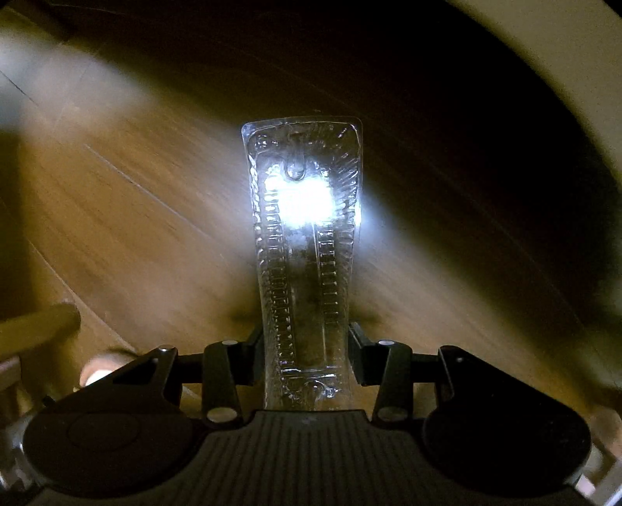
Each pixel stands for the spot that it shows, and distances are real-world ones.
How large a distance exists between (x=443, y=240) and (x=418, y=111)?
109mm

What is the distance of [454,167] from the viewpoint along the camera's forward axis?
0.213 metres

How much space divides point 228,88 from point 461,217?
8.81 inches

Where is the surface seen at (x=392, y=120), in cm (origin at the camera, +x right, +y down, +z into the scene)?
(6.8, -11.2, 20.8)

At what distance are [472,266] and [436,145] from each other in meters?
0.108

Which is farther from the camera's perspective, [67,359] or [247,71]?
[67,359]

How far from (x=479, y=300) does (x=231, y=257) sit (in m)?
0.222

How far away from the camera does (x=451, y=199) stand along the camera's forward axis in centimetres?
21.8

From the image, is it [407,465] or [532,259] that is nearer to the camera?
[407,465]

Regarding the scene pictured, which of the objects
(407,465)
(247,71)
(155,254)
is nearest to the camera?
(407,465)

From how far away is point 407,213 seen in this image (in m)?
0.221

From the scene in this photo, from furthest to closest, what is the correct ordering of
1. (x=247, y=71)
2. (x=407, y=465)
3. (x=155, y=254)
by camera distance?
(x=155, y=254) → (x=247, y=71) → (x=407, y=465)

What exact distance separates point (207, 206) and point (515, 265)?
0.933 ft

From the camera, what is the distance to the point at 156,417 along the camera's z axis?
5.3 centimetres

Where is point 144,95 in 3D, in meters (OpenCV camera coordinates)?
(-0.152, -0.152, 0.207)

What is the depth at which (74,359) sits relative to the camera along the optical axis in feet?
0.845

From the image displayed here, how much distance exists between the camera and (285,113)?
20.9cm

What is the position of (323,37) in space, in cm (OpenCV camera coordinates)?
(1.3, -19.0, 19.6)

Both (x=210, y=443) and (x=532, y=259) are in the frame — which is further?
(x=532, y=259)

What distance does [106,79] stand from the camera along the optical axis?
0.202m

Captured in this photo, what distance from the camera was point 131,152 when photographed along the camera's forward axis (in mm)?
218

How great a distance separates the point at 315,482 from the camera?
1.60 inches

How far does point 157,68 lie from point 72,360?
1.138 ft
